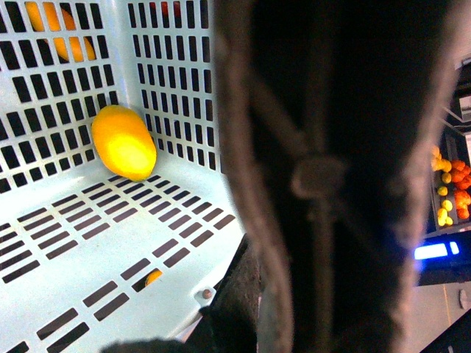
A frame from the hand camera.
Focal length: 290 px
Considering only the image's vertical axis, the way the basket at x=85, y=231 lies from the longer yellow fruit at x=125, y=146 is down.
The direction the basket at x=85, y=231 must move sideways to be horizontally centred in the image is right.
